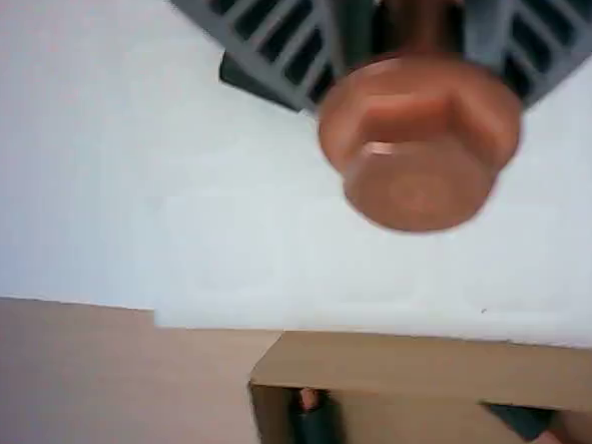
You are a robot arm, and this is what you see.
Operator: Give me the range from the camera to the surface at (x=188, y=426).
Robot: 12.1 inches from the camera.
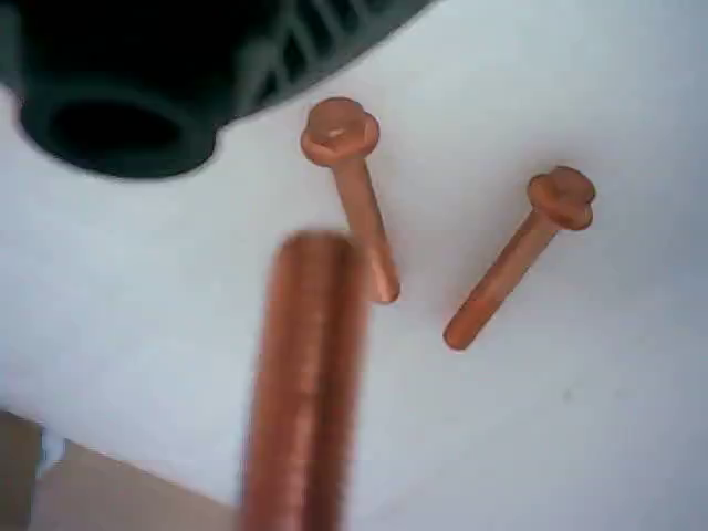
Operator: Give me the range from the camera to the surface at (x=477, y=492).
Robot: 7.2 inches from the camera.
